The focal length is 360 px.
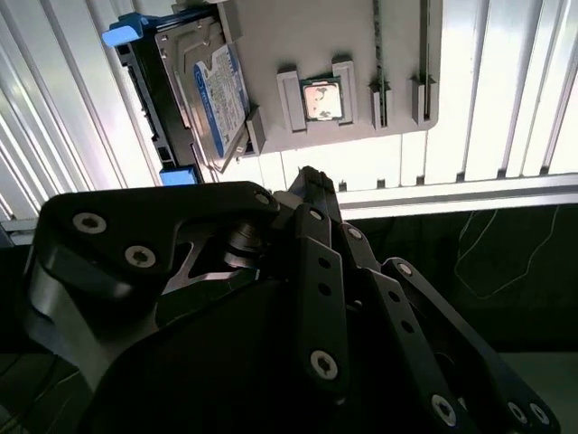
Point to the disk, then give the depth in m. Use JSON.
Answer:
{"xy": [218, 95], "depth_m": 0.241}

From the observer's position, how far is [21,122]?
360 millimetres

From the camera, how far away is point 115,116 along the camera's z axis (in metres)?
0.350

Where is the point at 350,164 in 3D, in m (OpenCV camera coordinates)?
(0.064, -0.052, 0.363)

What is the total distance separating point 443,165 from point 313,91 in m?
0.152

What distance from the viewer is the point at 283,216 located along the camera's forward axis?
0.121 metres

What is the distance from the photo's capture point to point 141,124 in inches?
13.89

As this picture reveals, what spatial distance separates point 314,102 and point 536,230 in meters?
1.385

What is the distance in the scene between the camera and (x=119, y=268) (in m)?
0.067

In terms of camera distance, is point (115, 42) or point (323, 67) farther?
point (323, 67)

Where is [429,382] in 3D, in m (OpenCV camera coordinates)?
(0.028, 0.033, 0.071)

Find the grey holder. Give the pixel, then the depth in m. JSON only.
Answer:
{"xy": [272, 46], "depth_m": 0.299}

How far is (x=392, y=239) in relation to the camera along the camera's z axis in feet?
4.502

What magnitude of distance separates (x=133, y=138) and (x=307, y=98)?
183 mm

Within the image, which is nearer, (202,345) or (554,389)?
(202,345)

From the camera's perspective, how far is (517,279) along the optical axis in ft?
4.815

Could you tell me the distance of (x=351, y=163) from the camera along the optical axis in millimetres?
362

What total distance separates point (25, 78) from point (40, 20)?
2.31 inches

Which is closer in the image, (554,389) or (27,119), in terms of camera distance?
(27,119)
